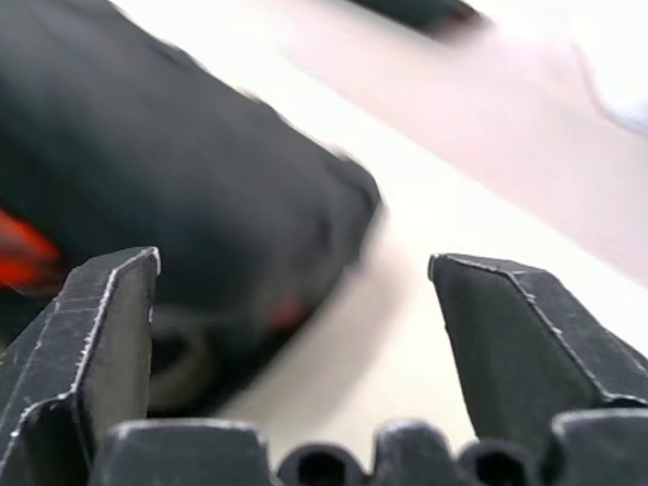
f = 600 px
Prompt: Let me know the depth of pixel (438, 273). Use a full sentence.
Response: Relative to the camera, pixel (438, 273) sits at a depth of 4.4in.

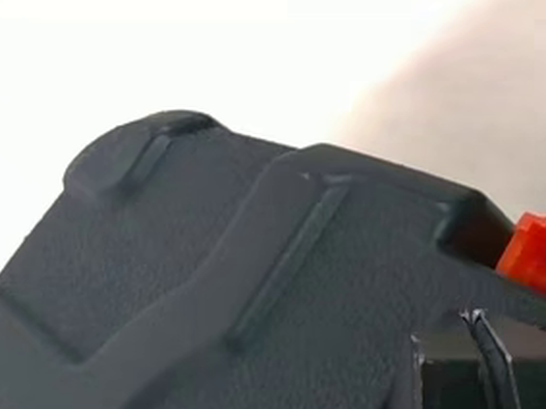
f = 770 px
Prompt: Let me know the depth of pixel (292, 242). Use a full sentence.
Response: Relative to the camera, pixel (292, 242) sits at a depth of 5.0in.

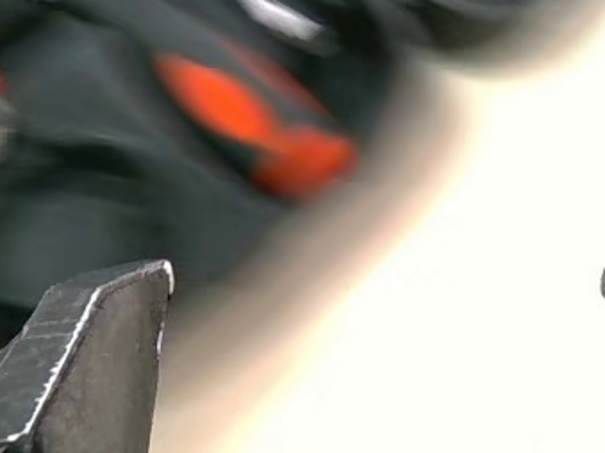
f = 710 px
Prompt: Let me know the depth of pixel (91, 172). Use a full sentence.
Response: Relative to the camera, pixel (91, 172) sits at a depth of 7.2in.

